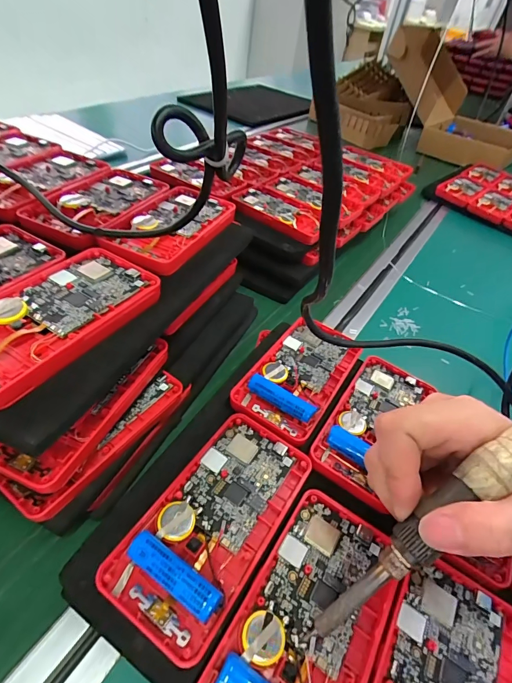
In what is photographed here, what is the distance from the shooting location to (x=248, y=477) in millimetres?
222

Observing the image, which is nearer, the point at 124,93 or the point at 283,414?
the point at 283,414

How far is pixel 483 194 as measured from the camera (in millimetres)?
693

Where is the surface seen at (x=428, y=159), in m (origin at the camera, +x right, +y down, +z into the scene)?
(0.419, -0.442, 0.901)

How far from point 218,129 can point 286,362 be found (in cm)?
17.6

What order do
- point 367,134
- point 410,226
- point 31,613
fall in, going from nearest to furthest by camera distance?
1. point 31,613
2. point 410,226
3. point 367,134

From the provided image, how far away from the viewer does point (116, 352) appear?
0.210m

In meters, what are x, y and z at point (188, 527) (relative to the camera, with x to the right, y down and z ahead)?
(-0.036, 0.099, 0.196)

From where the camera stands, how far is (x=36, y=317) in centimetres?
20.6

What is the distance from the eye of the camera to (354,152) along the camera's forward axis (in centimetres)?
62.4

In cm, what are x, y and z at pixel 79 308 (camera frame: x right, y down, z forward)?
(-10.3, -1.9, 21.5)

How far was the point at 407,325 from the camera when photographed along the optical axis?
422mm

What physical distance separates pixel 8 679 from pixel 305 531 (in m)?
0.168

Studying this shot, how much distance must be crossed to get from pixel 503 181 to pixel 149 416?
34.45 inches

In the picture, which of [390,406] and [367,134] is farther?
[367,134]

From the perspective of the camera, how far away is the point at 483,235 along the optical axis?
624 millimetres

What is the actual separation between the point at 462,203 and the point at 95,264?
67.3cm

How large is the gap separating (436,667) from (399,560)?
0.061m

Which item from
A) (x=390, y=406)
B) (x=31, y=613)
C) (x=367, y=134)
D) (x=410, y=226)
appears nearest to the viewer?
(x=31, y=613)

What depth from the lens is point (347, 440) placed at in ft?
0.804

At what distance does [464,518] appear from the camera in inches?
5.78

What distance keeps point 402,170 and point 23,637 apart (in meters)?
0.694

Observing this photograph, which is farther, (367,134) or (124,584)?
(367,134)
